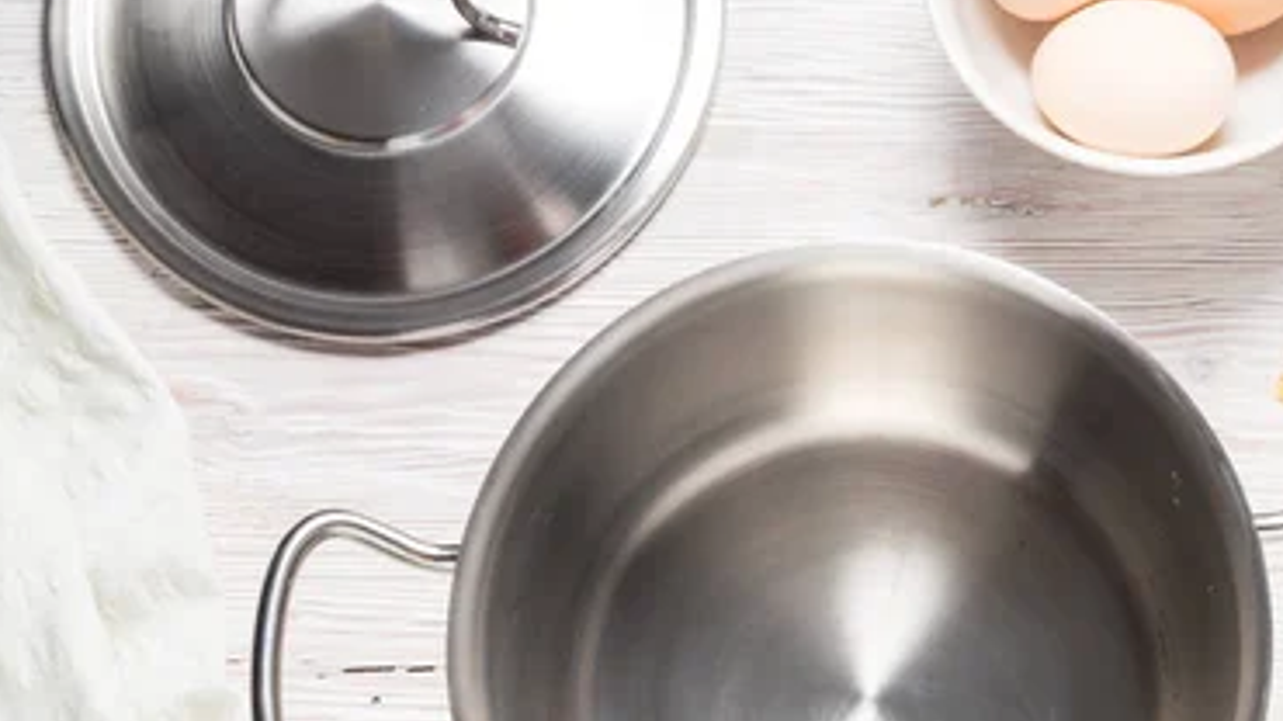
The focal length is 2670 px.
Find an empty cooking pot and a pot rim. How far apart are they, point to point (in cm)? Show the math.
Empty cooking pot: pixel (858, 653), depth: about 74.4 cm
Pot rim: pixel (598, 365), depth: about 67.3 cm
Gap across the image: about 9.8 cm
Depth gap = 74.4 - 67.3 = 7.1 cm
Total distance = sqrt(gap across the image^2 + depth gap^2) = sqrt(9.8^2 + 7.1^2) = 12.1 cm
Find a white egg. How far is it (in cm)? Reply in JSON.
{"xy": [1135, 77], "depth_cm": 70.5}
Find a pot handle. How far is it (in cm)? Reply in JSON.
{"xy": [275, 701], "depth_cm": 65.3}
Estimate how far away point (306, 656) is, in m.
0.737
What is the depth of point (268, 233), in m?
0.750
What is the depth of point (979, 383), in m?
0.728
